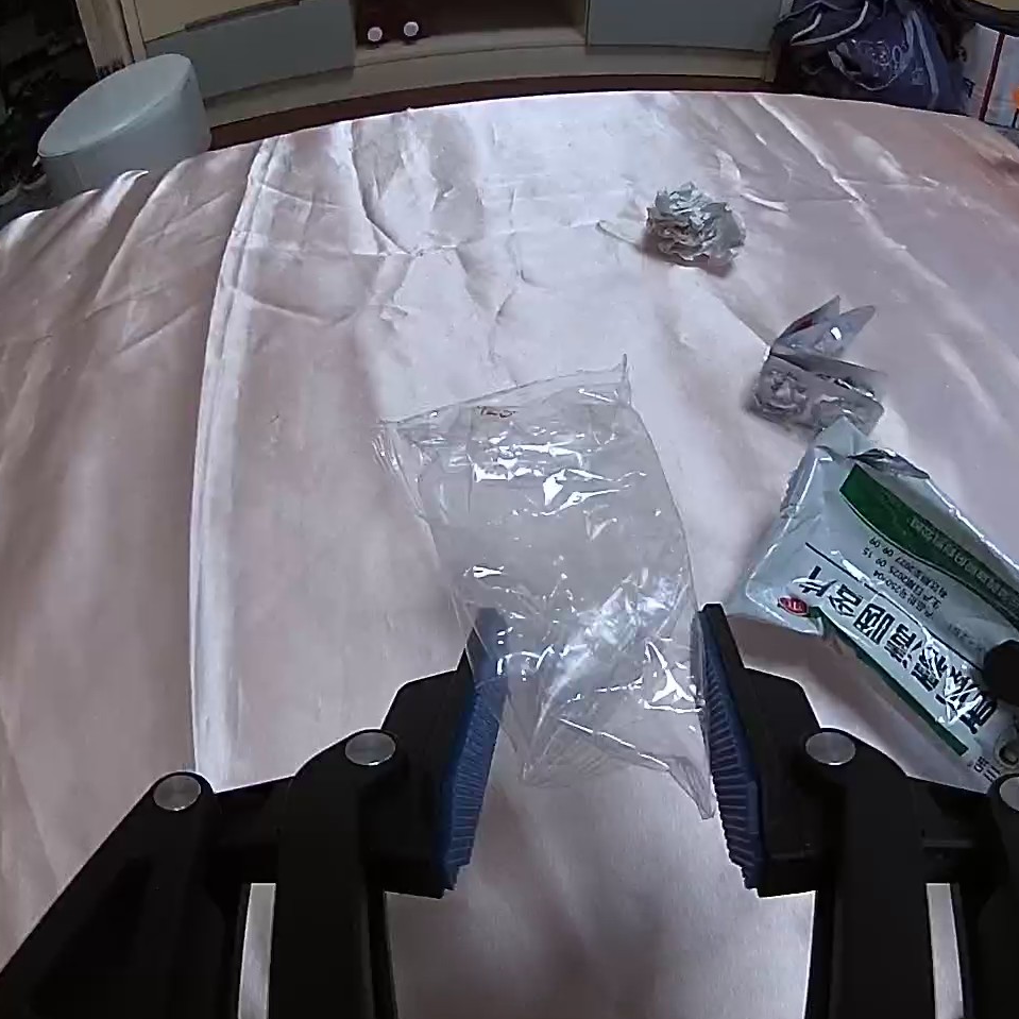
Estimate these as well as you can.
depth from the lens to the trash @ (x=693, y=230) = 28.7 cm
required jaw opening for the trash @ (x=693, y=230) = 4.4 cm
